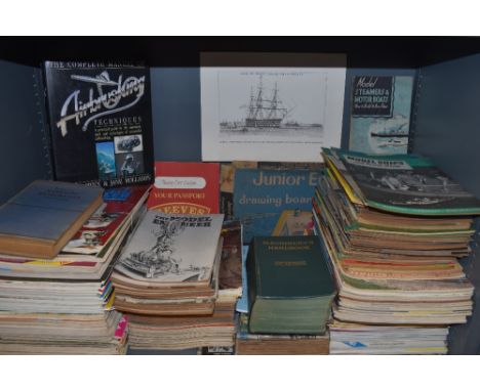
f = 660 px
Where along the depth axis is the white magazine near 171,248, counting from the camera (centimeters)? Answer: ~119.0 cm.
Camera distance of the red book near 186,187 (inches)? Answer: ~55.1 in.
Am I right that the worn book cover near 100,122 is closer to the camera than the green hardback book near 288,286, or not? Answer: No.
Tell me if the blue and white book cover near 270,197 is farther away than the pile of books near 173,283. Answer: Yes.
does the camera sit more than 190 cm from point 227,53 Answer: No.
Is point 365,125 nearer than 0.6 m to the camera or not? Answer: No.
